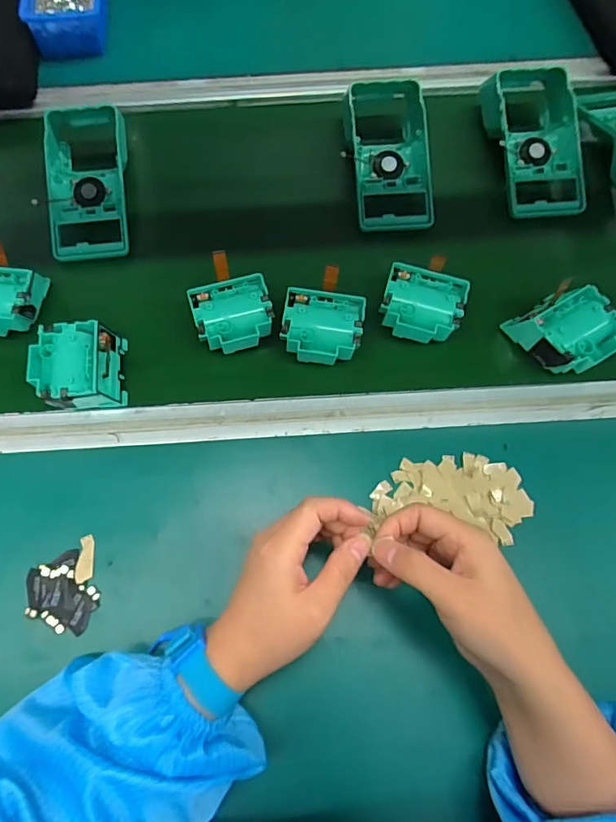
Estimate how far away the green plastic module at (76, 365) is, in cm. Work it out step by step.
Edge pixels: (26, 365), (122, 365)
True size: about 8.9 cm
Size in the image = 122 - 26 = 96 px
Focal length: about 480 px
Depth = focal length * true size / size in the image = 480 * 8.9 / 96 = 44.5 cm
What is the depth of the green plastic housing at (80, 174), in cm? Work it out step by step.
Edge pixels: (82, 108), (91, 260)
True size: about 17.3 cm
Size in the image = sqrt((91 - 82)^2 + (260 - 108)^2) = 152 px
Depth = focal length * true size / size in the image = 480 * 17.3 / 152 = 54.6 cm
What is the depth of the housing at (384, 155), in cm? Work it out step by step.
Edge pixels: (383, 80), (393, 231)
True size: about 16.9 cm
Size in the image = sqrt((393 - 383)^2 + (231 - 80)^2) = 151 px
Depth = focal length * true size / size in the image = 480 * 16.9 / 151 = 53.7 cm
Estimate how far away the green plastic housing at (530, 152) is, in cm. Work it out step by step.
Edge pixels: (524, 68), (539, 218)
True size: about 16.8 cm
Size in the image = sqrt((539 - 524)^2 + (218 - 68)^2) = 151 px
Depth = focal length * true size / size in the image = 480 * 16.8 / 151 = 53.4 cm
